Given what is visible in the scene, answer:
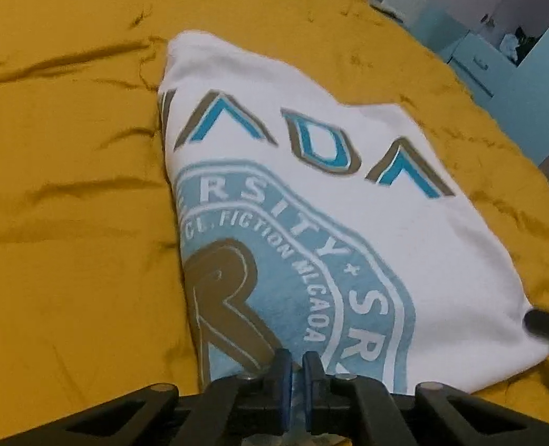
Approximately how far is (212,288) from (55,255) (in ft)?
0.258

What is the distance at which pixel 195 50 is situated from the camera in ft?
0.973

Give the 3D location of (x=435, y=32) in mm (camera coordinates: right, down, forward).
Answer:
(856, -1075, 1837)

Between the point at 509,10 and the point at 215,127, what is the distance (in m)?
2.045

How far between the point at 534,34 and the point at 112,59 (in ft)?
7.238

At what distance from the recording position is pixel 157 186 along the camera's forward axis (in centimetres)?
22.2

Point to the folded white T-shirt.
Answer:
(346, 210)

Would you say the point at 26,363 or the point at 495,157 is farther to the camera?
the point at 495,157

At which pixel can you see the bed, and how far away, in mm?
(3, 178), 182 mm

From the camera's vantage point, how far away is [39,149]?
0.205m

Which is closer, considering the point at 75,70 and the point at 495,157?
the point at 75,70

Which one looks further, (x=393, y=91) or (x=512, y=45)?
(x=512, y=45)

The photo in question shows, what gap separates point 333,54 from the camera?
1.730ft

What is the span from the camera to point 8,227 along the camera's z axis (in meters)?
0.163

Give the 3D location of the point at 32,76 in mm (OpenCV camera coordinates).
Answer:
(-194, -122, 254)

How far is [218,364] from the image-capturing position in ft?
0.481

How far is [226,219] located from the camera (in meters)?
0.187

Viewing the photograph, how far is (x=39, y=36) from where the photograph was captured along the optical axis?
29.6 cm

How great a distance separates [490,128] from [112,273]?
67.6 cm
